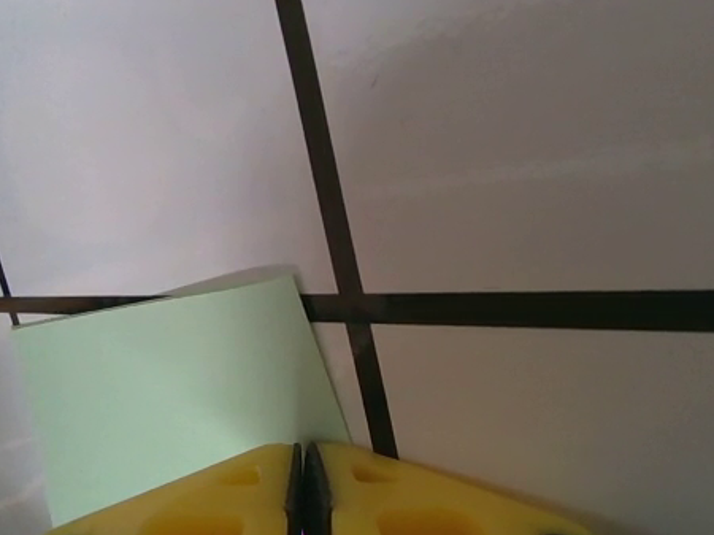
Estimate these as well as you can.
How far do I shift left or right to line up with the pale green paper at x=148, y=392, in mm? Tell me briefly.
I'd say 30 mm to the left.
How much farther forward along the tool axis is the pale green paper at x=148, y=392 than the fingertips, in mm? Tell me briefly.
The pale green paper at x=148, y=392 is 24 mm ahead.
